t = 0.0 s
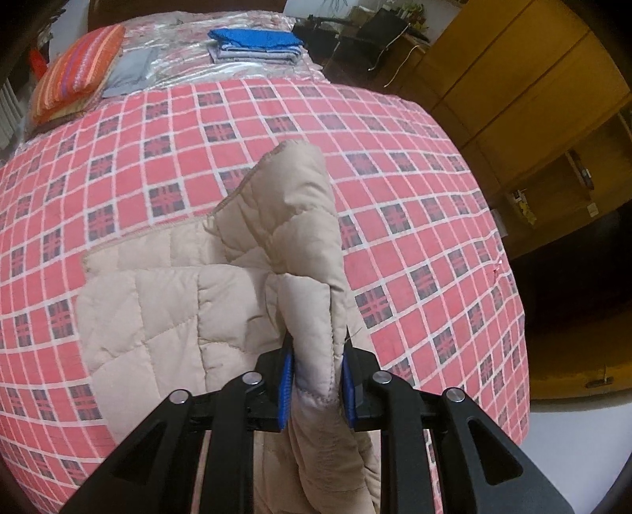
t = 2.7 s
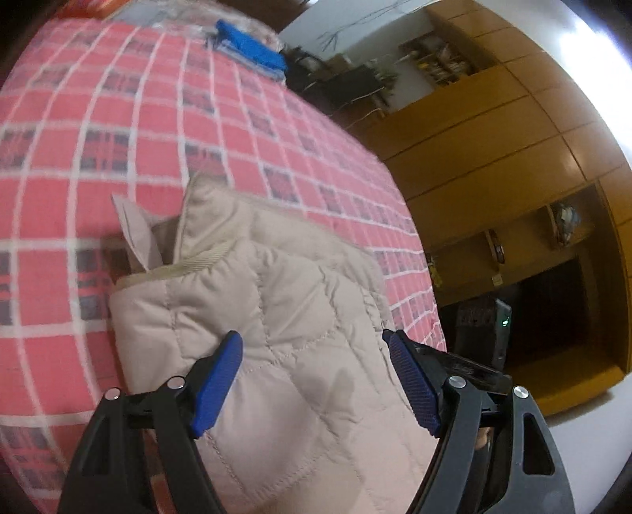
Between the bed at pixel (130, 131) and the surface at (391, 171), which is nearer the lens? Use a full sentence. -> The nearer to the camera, of the surface at (391, 171) and the bed at pixel (130, 131), is the bed at pixel (130, 131).
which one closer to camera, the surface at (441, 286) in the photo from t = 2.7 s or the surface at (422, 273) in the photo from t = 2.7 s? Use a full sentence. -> The nearer to the camera, of the surface at (441, 286) in the photo from t = 2.7 s and the surface at (422, 273) in the photo from t = 2.7 s, is the surface at (422, 273) in the photo from t = 2.7 s.
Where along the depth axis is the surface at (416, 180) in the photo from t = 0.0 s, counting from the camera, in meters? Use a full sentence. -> From where the picture was taken, the surface at (416, 180) in the photo from t = 0.0 s is about 0.384 metres away.
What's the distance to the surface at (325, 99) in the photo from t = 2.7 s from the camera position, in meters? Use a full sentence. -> From the look of it, the surface at (325, 99) in the photo from t = 2.7 s is 1.598 metres from the camera.
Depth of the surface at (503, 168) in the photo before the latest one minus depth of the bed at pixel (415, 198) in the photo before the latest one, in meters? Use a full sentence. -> Relative to the camera, the surface at (503, 168) in the photo before the latest one is deeper than the bed at pixel (415, 198) in the photo before the latest one by 0.597 metres.
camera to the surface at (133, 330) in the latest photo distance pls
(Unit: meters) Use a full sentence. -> The distance from the camera to the surface at (133, 330) in the latest photo comes out to 0.083 metres.
